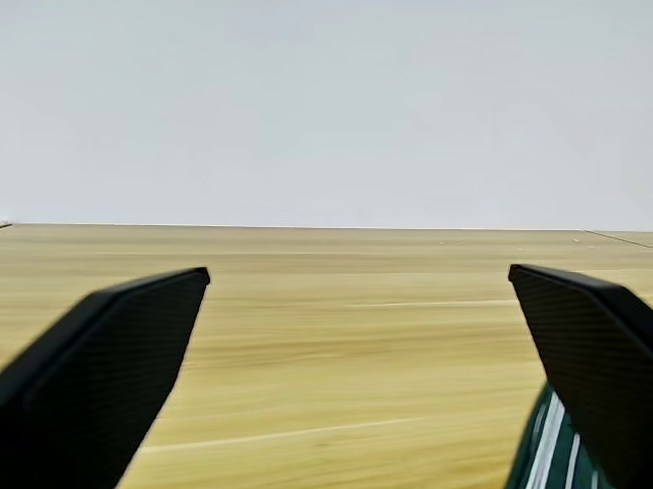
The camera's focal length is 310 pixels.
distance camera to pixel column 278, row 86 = 625mm
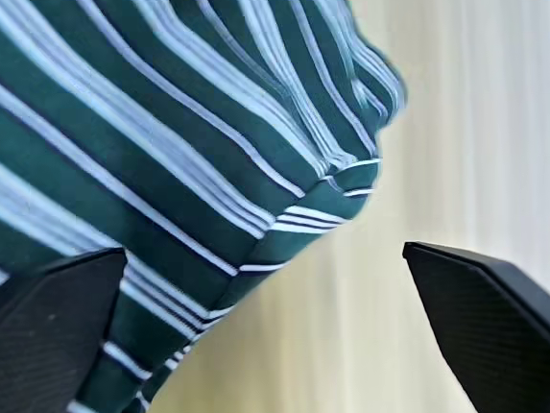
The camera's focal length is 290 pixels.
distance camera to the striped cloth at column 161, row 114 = 110mm
